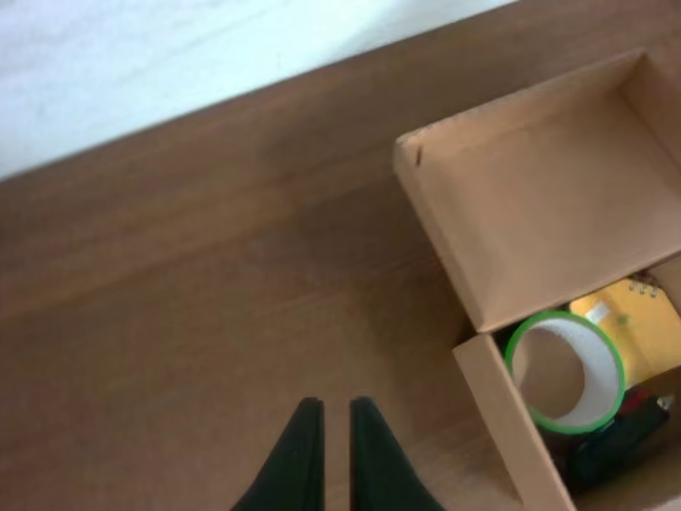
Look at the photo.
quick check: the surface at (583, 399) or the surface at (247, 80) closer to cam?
The surface at (583, 399).
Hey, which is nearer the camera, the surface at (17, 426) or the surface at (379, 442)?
The surface at (379, 442).
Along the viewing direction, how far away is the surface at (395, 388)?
Approximately 39.4 cm.
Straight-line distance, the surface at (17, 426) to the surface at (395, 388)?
Approximately 33.0 cm.
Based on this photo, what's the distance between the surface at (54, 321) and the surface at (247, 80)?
Approximately 30.2 cm.
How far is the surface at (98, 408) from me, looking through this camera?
Approximately 40.1 cm.
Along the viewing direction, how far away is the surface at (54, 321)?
Approximately 42.7 cm.
